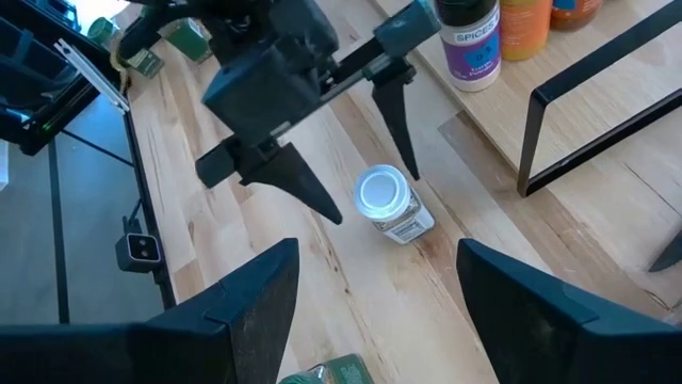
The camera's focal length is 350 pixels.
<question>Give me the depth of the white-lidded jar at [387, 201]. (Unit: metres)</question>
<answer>0.27 m</answer>
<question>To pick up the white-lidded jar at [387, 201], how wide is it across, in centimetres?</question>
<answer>4 cm</answer>
